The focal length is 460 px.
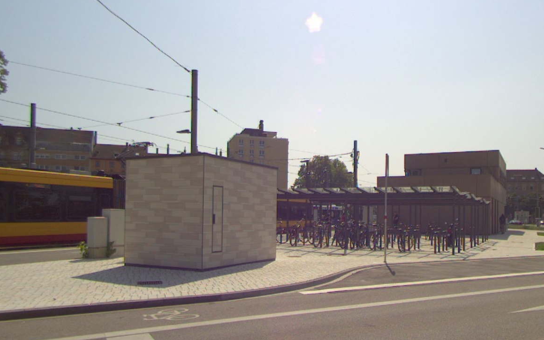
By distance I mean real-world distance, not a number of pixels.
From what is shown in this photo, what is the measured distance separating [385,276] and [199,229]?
472cm

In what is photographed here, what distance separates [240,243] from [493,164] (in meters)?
36.7

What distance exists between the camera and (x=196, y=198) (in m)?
11.8

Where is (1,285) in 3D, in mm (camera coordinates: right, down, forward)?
(-4941, 2050, 8770)

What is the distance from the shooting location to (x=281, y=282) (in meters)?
9.18

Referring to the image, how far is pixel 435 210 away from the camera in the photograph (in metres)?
36.1

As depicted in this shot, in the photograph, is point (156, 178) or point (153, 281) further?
point (156, 178)

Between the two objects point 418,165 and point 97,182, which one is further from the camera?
point 418,165

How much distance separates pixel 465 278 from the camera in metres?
9.96

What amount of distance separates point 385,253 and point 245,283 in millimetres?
8402

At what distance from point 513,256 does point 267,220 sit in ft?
27.1

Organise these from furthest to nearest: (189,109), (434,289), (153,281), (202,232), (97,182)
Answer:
(97,182)
(189,109)
(202,232)
(153,281)
(434,289)

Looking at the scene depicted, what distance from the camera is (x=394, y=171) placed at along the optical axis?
1501 inches

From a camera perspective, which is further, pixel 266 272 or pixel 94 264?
pixel 94 264

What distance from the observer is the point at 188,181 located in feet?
39.1

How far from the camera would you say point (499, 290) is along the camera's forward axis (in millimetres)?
8303

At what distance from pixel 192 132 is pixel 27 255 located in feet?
25.9

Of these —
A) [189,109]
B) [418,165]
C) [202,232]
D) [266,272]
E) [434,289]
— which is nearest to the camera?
[434,289]

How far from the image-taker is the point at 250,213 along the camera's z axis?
13661 mm

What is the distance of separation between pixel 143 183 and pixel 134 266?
215 centimetres

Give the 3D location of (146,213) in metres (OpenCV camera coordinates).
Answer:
(-3.34, 1.13, 12.60)

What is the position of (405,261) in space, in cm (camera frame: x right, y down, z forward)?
(388, 254, 1296)

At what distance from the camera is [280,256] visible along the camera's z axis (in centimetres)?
1452
